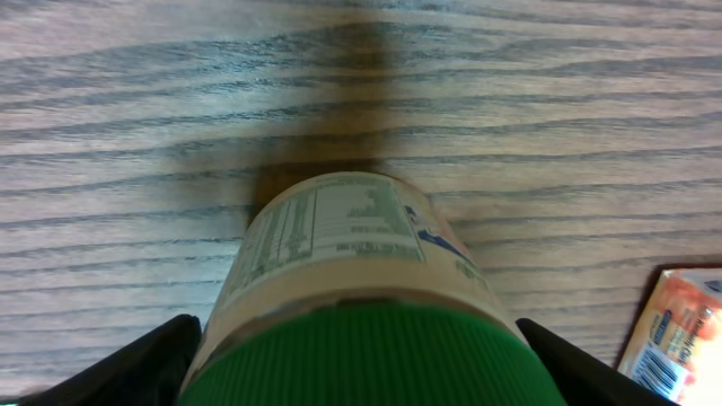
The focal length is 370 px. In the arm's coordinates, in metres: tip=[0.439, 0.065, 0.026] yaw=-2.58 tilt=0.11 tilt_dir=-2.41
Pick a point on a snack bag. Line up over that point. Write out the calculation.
Snack bag: at (670, 362)
Going straight down, the gripper lands at: (348, 271)
Error right in the image: about 0.110 m
Error up in the image: about -0.030 m
Image right, in the arm's axes = (cos(yaw), sin(yaw)) = (cos(-2.58), sin(-2.58)) = (-0.846, -0.533)
Image up, in the arm's axes = (-sin(yaw), cos(yaw)) = (0.533, -0.846)
Move = error right * image right + error up * image up = 0.110 * (-0.846, -0.533) + (-0.030) * (0.533, -0.846) = (-0.109, -0.033) m
Target = tip + move = (0.439, 0.065) + (-0.109, -0.033) = (0.330, 0.032) m
Length of the move = sqrt((-0.109)^2 + (-0.033)^2) = 0.114 m
Lined up before moving (within 0.02 m)? 0.114 >= 0.02, so no
